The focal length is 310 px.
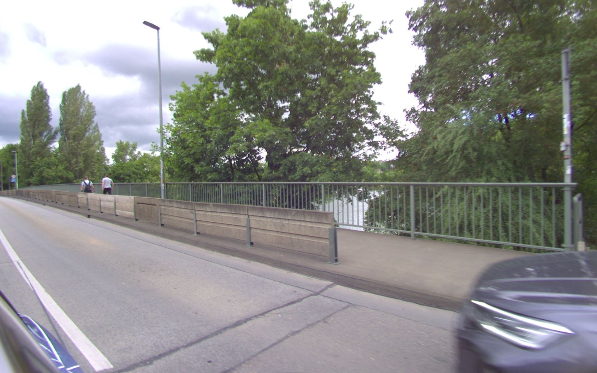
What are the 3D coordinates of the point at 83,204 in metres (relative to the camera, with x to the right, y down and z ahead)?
(-10.62, 0.91, 15.66)

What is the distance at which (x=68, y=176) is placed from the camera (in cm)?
7715

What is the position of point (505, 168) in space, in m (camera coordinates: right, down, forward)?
(5.48, -0.43, 8.03)

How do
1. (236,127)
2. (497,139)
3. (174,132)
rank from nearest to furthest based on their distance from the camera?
(497,139) → (236,127) → (174,132)

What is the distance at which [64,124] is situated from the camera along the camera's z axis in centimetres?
7822

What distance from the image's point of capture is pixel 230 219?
22.4 ft

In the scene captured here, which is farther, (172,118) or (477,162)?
(172,118)

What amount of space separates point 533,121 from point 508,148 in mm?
854

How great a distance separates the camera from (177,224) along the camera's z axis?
852 centimetres

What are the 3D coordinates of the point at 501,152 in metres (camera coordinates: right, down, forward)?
(5.33, -0.81, 7.95)

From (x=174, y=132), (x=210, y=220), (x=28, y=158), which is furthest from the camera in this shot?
(x=28, y=158)

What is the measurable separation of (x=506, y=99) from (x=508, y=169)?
2.00 metres

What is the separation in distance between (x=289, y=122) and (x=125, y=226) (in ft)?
24.1

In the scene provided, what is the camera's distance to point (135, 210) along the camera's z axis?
420 inches

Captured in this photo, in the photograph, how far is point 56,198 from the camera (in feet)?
68.0

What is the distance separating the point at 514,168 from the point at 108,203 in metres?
14.3

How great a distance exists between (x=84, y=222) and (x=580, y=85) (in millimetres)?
15096

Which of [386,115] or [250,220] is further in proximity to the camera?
[386,115]

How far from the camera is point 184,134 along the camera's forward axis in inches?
514

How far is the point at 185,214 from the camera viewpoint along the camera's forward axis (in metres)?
8.12

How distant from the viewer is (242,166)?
14663mm

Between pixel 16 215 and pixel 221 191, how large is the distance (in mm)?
9178

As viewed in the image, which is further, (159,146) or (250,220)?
(159,146)
